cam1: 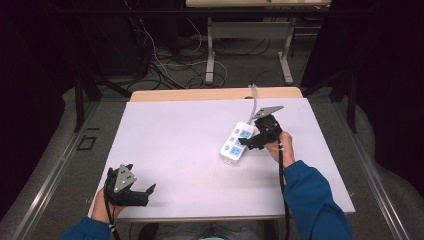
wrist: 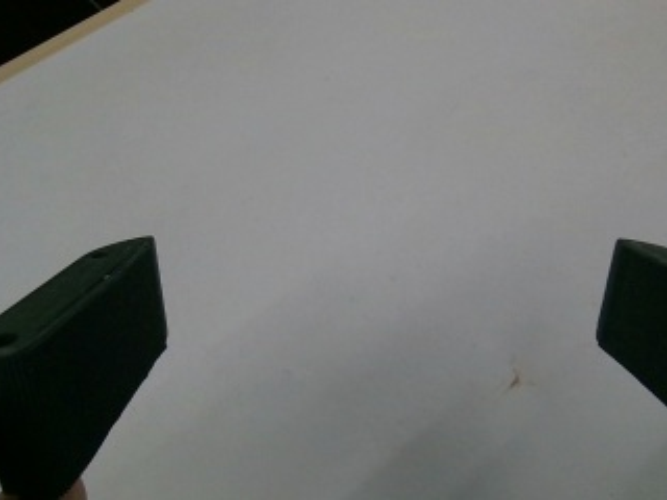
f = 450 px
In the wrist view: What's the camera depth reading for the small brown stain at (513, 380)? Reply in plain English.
The estimated depth of the small brown stain at (513, 380) from the camera is 5.6 inches.
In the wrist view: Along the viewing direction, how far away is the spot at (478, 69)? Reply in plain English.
The camera sees the spot at (478, 69) at a depth of 9.0 inches.
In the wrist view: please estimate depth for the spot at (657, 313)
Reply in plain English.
The spot at (657, 313) lies at roughly 3.2 inches from the camera.
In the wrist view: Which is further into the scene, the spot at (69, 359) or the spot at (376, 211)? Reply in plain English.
Checking the spot at (69, 359) against the spot at (376, 211), the farther from the camera turns out to be the spot at (376, 211).
